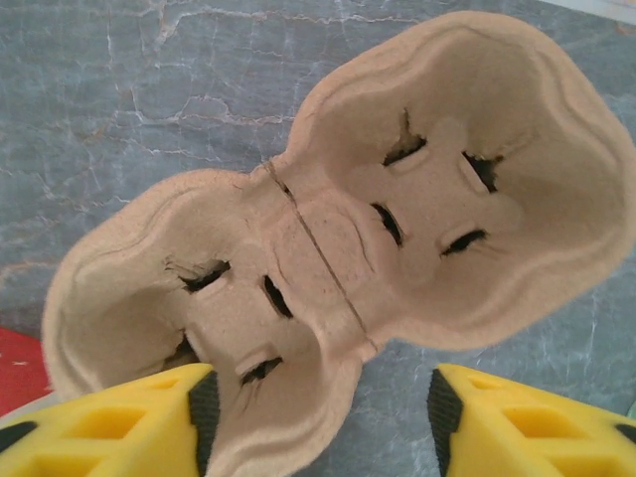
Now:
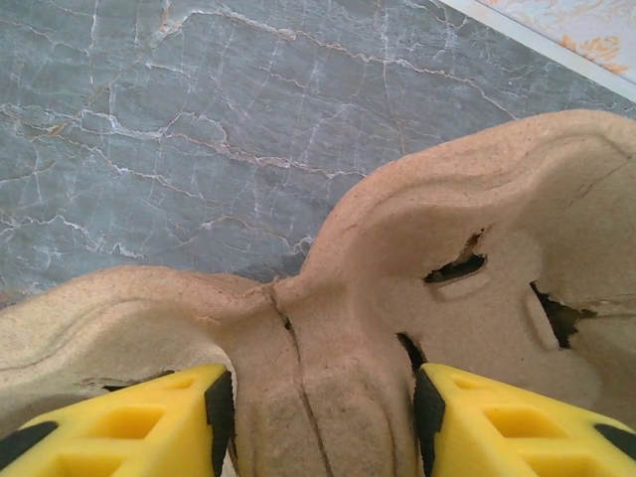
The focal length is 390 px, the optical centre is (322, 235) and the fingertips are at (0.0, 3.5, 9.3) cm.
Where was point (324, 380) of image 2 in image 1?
[310, 206]
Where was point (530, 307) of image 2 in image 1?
[462, 168]
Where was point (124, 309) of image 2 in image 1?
[183, 198]
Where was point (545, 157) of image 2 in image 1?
[431, 49]
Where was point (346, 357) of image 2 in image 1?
[322, 193]
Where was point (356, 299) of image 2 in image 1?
[329, 170]
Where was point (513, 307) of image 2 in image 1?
[451, 171]
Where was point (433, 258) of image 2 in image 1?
[382, 141]
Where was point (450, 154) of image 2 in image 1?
[366, 59]
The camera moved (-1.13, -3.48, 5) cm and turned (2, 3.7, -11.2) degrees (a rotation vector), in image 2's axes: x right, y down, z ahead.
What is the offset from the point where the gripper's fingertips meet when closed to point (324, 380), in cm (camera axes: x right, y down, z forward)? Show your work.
In image 1: (310, 206)
Lens distortion: small
With the camera's turn undone = (310, 206) rotated by (-2, -3.7, 11.2) degrees = (289, 215)
Shift in y = 215 − 380 = -165 px
Pixels from centre = 215 − 235 = -20 px
Depth = (focal length × move down − pixels from centre × move ahead) / shift = (390 × (-3.48) − (-20) × 5) / (-165) = (-1357.2 − (-100)) / (-165) = -1257.2 / (-165) = 7.6 cm
Right of the camera = (x − centre x) × depth / focal length = (324 − 322) × 7.6 / 390 = 0.0 cm
Down from the camera = (y − centre y) × depth / focal length = (380 − 235) × 7.6 / 390 = 2.8 cm
From the fingertips = (right, down, depth) − fingertips = (0.0, 2.8, 7.6) − (0.0, 3.5, 9.3) = (0.0, -0.7, -1.7) cm
Is that point where the fingertips would close? maybe
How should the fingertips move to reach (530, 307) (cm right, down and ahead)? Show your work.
In image 1: (462, 168)
Lens distortion: small
With the camera's turn undone = (462, 168) rotated by (-2, -3.7, 11.2) degrees = (442, 208)
Shift in y = 208 − 307 = -99 px
Pixels from centre = 208 − 235 = -27 px
Depth = (focal length × move down − pixels from centre × move ahead) / shift = (390 × (-3.48) − (-27) × 5) / (-99) = (-1357.2 − (-135)) / (-99) = -1222.2 / (-99) = 12.3 cm
Right of the camera = (x − centre x) × depth / focal length = (530 − 322) × 12.3 / 390 = 6.6 cm
Down from the camera = (y − centre y) × depth / focal length = (307 − 235) × 12.3 / 390 = 2.3 cm
From the fingertips = (right, down, depth) − fingertips = (6.6, 2.3, 12.3) − (0.0, 3.5, 9.3) = (6.6, -1.2, 3.0) cm
Is that point where the fingertips would close? no
